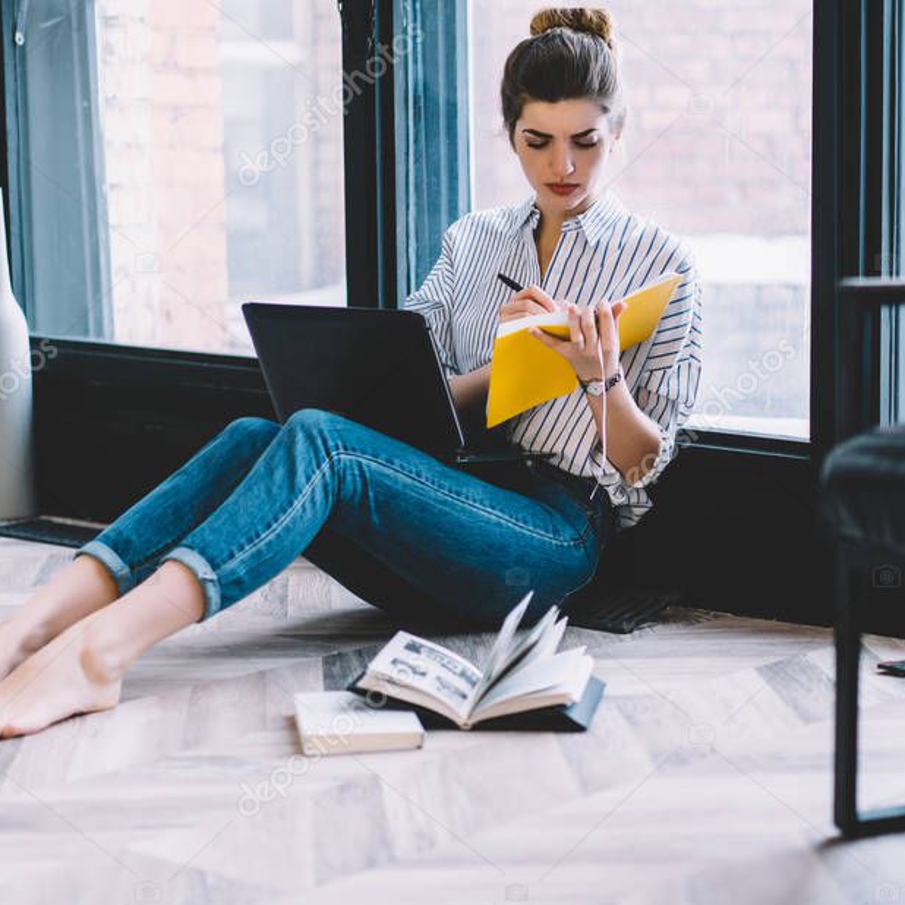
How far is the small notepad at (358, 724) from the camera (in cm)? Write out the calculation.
Edges: (294, 728), (420, 720)
Physical size ≈ 15.9 cm
Size in pixels = √((420 − 294)² + (728 − 720)²) = 126 px
Focal length ≈ 1670 px
Depth = focal length × physical size ÷ size in pixels = 1670 × 15.9 ÷ 126 = 210.7 cm
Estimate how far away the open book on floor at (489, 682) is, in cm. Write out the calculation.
Edges: (351, 687), (604, 687)
Physical size ≈ 33.4 cm
Size in pixels = 604 − 351 = 253 px
Depth = focal length × physical size ÷ size in pixels = 1670 × 33.4 ÷ 253 = 220.5 cm
